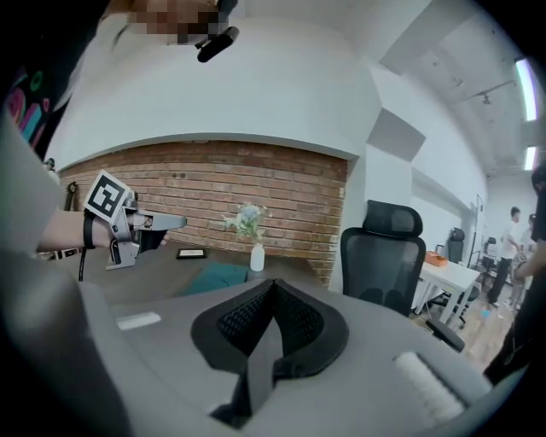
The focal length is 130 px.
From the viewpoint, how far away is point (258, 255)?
56.6cm

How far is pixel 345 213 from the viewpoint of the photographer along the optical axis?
2.400ft

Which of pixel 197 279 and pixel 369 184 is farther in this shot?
pixel 369 184

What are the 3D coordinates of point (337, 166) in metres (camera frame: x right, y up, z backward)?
(0.391, 0.320, -0.743)

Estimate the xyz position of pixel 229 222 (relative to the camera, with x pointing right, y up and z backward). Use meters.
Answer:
(-0.212, -0.024, -0.568)

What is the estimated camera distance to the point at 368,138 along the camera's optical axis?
0.532 metres

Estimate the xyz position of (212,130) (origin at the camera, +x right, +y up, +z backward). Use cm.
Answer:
(-33.7, 45.8, -55.9)

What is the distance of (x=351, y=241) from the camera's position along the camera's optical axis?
1.696 ft

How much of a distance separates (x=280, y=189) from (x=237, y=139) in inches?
14.73

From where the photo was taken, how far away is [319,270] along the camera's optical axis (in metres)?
0.790

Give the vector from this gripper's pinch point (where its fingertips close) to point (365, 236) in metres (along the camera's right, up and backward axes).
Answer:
(0.410, -0.036, -0.402)

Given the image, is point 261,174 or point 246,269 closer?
point 246,269

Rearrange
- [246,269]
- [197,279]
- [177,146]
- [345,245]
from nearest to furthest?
[197,279], [246,269], [345,245], [177,146]

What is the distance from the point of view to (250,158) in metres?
0.713

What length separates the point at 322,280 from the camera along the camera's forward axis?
2.617ft

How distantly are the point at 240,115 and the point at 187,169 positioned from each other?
18.15 inches

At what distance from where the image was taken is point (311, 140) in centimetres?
59.6

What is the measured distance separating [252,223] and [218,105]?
67.7 centimetres

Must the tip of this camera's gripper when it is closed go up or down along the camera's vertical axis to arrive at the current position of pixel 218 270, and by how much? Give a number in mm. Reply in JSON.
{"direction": "down", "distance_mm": 133}

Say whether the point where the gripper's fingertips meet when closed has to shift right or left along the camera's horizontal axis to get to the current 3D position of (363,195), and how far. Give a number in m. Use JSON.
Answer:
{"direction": "right", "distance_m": 0.458}

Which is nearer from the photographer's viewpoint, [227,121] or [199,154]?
[227,121]

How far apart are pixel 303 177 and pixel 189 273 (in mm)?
756

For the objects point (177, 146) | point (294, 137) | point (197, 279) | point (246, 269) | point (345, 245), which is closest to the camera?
point (197, 279)

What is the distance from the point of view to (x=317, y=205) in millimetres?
756

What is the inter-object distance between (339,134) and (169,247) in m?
1.165

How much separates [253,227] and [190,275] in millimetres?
331

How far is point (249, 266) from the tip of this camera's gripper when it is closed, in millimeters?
544
